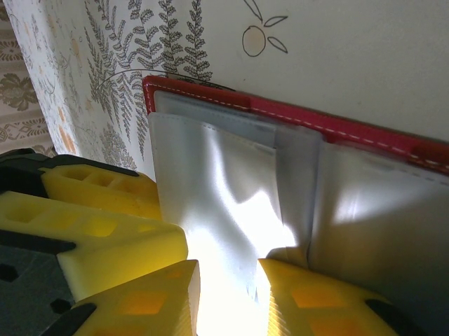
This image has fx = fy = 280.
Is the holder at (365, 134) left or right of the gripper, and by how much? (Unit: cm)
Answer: right: 2.8
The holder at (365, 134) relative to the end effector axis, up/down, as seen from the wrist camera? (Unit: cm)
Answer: up: 5.4
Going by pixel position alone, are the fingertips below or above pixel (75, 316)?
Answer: above
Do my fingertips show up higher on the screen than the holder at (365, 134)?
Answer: no
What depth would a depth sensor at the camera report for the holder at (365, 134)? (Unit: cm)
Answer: 5.7
